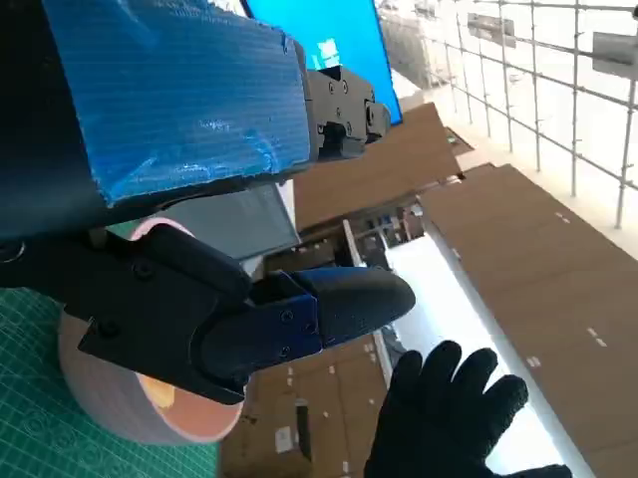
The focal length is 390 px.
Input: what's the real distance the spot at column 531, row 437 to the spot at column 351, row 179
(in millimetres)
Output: Approximately 2623mm.
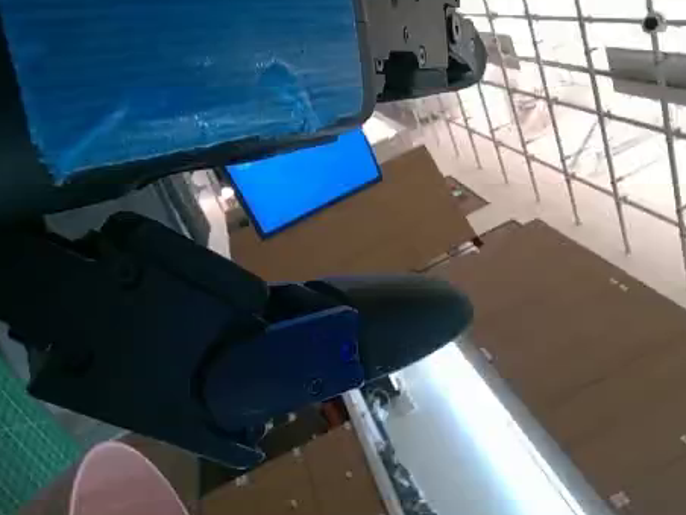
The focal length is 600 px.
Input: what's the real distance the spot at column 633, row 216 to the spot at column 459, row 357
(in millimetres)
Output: Approximately 1546mm.
